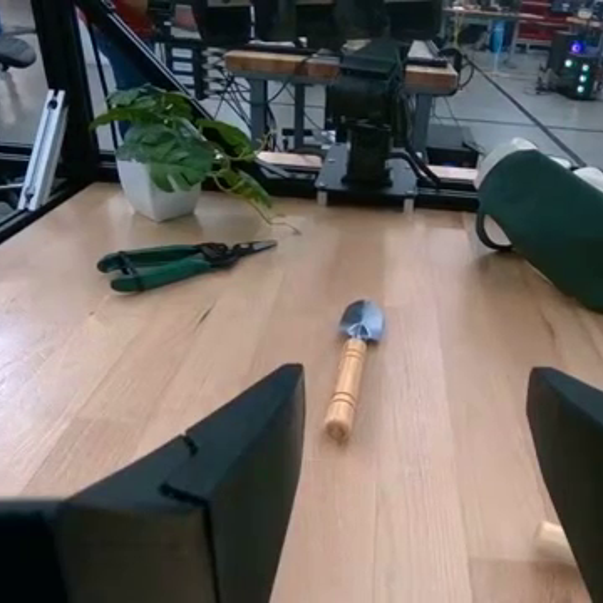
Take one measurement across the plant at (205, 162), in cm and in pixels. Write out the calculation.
Physical span ≈ 18.7 cm
Endpoints: (107, 101), (270, 203)
Span in the image = √((270 - 107)² + (203 - 101)²) = 192 px
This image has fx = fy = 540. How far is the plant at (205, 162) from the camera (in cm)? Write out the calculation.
Depth = focal length × physical span / span in the image = 540 × 18.7 / 192 = 52.6 cm
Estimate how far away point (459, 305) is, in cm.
47.9
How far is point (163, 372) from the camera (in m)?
0.371
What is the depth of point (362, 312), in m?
0.432
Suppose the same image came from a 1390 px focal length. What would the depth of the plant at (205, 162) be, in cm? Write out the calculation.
Depth = focal length × physical span / span in the image = 1390 × 18.7 / 192 = 135.4 cm
